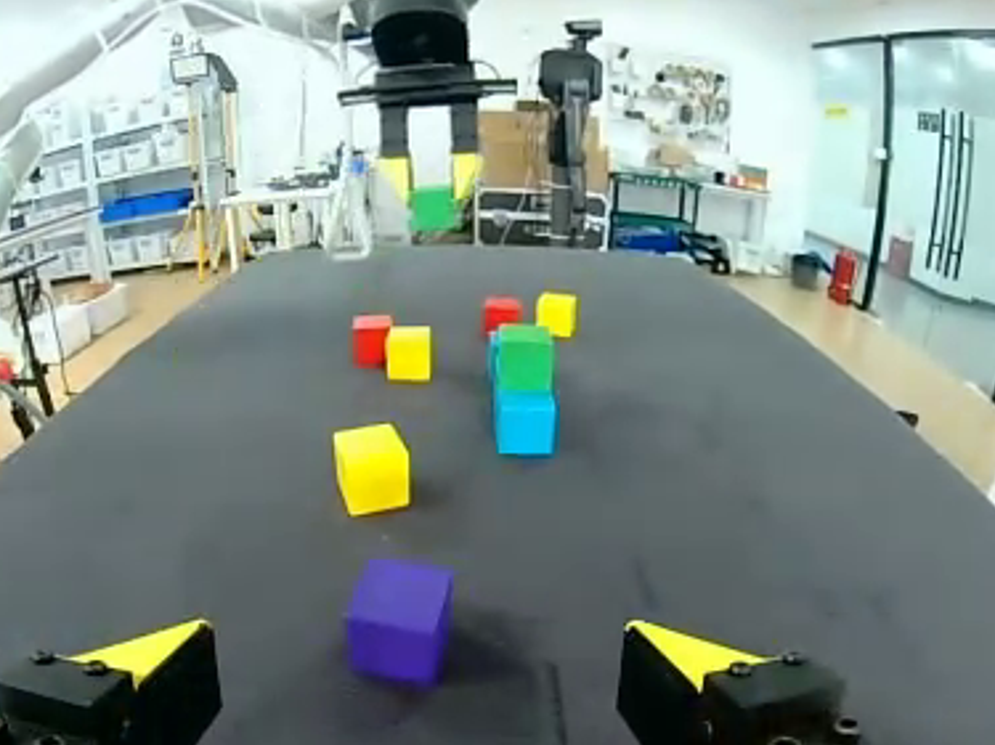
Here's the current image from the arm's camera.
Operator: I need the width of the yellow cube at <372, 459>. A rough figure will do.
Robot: The physical width of the yellow cube at <372, 459> comes out to 3 cm.
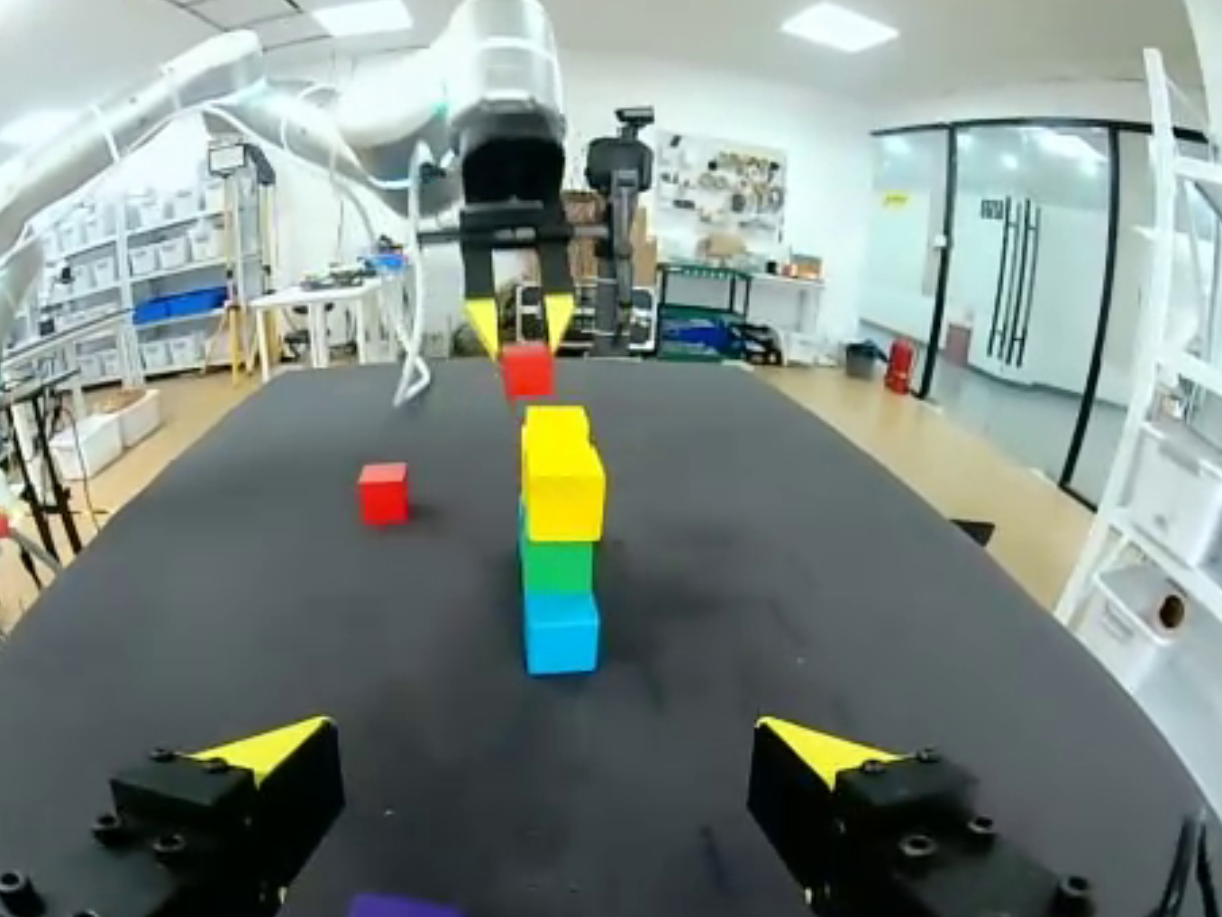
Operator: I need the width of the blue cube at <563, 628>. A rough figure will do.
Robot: The physical width of the blue cube at <563, 628> comes out to 3 cm.
